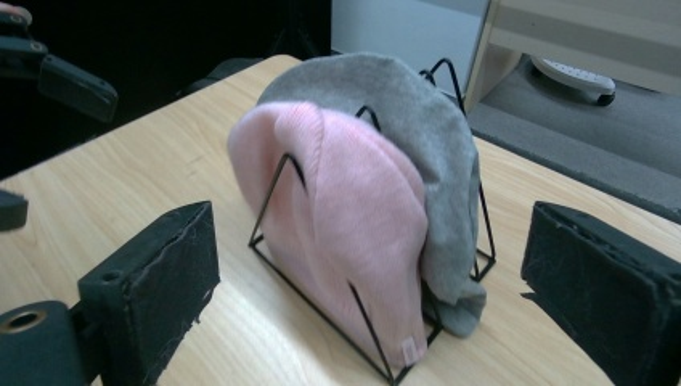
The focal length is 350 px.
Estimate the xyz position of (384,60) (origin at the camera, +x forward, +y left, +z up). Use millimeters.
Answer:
(221, -28, 84)

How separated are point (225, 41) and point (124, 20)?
1.461ft

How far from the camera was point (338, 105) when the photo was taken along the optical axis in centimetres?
23.9

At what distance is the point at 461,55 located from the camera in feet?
4.521

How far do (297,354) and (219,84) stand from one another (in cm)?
46.8

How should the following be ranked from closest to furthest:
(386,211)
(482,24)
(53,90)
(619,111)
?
(386,211), (53,90), (482,24), (619,111)

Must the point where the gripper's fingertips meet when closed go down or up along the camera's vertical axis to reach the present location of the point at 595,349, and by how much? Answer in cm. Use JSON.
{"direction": "down", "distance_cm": 2.5}

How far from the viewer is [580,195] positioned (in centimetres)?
40.4

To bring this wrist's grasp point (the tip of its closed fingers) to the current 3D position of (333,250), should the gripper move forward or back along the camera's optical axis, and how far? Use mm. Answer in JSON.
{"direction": "forward", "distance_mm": 79}

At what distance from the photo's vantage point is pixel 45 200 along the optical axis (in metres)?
0.410

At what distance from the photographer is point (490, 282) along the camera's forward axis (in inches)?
12.97

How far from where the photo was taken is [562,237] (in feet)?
0.250

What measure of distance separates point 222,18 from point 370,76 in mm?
1589

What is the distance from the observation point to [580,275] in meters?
0.072

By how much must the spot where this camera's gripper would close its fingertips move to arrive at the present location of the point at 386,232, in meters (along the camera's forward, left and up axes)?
(0.080, -0.017, -0.015)

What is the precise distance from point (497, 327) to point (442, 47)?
1346 mm

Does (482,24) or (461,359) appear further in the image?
(482,24)

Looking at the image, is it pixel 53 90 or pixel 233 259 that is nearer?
pixel 53 90

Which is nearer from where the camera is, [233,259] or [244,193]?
[244,193]

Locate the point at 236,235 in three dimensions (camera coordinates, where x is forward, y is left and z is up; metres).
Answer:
(0.371, 0.109, -0.046)

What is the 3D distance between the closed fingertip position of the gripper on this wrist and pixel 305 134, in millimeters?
74

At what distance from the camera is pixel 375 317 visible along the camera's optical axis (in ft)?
0.750

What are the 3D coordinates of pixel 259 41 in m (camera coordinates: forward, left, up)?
(1.752, 0.405, 0.763)

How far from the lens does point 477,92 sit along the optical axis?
150.8 cm

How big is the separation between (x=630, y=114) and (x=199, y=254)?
1.948m

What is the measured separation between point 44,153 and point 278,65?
50.41 inches

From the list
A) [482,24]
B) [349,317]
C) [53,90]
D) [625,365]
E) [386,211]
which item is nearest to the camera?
[625,365]
